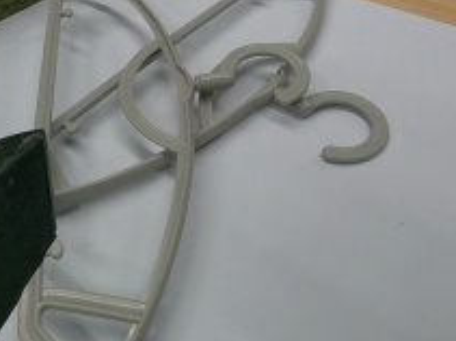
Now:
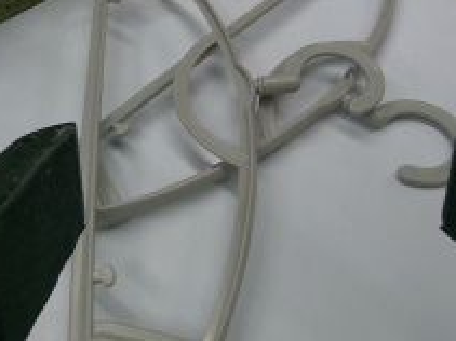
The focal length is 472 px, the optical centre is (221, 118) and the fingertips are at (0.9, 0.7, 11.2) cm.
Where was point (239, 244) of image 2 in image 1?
[175, 217]
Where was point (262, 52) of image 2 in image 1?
[203, 57]
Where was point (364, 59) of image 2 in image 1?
[292, 56]
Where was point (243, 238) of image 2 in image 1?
[178, 211]
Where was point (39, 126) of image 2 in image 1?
[3, 133]
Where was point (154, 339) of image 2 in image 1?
[96, 299]
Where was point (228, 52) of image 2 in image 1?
[170, 56]
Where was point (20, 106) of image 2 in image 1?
out of view
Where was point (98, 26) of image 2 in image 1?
[50, 39]
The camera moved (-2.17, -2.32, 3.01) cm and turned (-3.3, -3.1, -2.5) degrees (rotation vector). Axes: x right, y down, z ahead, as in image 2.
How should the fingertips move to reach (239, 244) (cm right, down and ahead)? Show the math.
Match in image 1: (175, 217)
Lens distortion: small
With the camera's turn undone = (175, 217) rotated by (3.3, 3.1, 2.5) degrees = (197, 187)
Shift in y = 187 − 244 = -57 px
Pixels from centre = 187 − 118 = 69 px
Depth = (focal length × move down − pixels from centre × move ahead) / shift = (472 × (-2.32) − 69 × 3.01) / (-57) = (-1095.04 − 207.69) / (-57) = -1302.73 / (-57) = 22.9 cm
Right of the camera = (x − centre x) × depth / focal length = (239 − 221) × 22.9 / 472 = 0.9 cm
Down from the camera = (y − centre y) × depth / focal length = (244 − 118) × 22.9 / 472 = 6.1 cm
Offset = (right, down, depth) − fingertips = (0.9, 6.1, 22.9) − (0.9, 0.7, 11.2) = (0.0, 5.4, 11.7) cm
Between the fingers? no
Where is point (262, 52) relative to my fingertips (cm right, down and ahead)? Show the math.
Match in image 1: (203, 57)
Lens distortion: small
With the camera's turn undone = (203, 57) rotated by (3.3, 3.1, 2.5) degrees = (232, 29)
Shift in x = 232 − 262 = -30 px
Pixels from centre = 232 − 221 = 11 px
Depth = (focal length × move right − pixels from centre × move ahead) / shift = (472 × (-2.17) − 11 × 3.01) / (-30) = (-1024.24 − 33.11) / (-30) = -1057.35 / (-30) = 35.2 cm
Right of the camera = (x − centre x) × depth / focal length = (262 − 221) × 35.2 / 472 = 3.1 cm
Down from the camera = (y − centre y) × depth / focal length = (52 − 118) × 35.2 / 472 = -4.9 cm
Offset = (right, down, depth) − fingertips = (3.1, -4.9, 35.2) − (0.9, 0.7, 11.2) = (2.2, -5.6, 24.0) cm
Between the fingers? no
